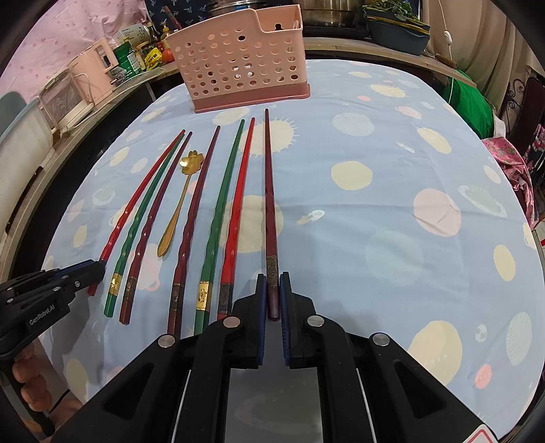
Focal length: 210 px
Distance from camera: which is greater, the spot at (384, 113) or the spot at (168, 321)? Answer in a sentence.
Of the spot at (384, 113) and the spot at (168, 321), the camera is farther from the spot at (384, 113).
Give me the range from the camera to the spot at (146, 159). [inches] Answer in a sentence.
Measured from the camera, the spot at (146, 159) is 9.3 inches away.
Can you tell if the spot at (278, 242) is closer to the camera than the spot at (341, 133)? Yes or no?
Yes
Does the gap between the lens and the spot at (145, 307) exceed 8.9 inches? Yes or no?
No
